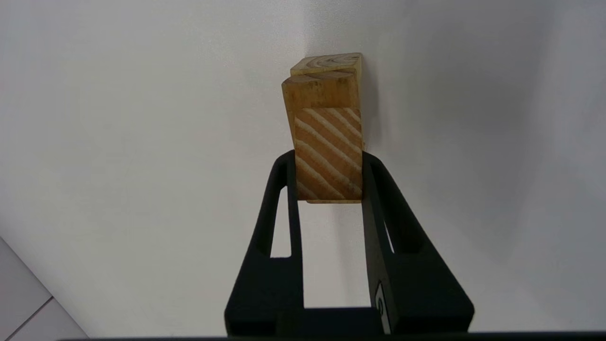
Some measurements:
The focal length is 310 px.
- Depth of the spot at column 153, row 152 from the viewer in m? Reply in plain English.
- The range from the camera to the spot at column 153, row 152 is 0.217 meters.
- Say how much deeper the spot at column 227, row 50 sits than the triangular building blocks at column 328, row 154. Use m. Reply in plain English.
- The range offset of the spot at column 227, row 50 beyond the triangular building blocks at column 328, row 154 is 0.048 meters.
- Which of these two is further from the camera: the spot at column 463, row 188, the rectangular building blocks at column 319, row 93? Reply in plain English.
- Of the spot at column 463, row 188 and the rectangular building blocks at column 319, row 93, the more distant from the viewpoint is the spot at column 463, row 188.
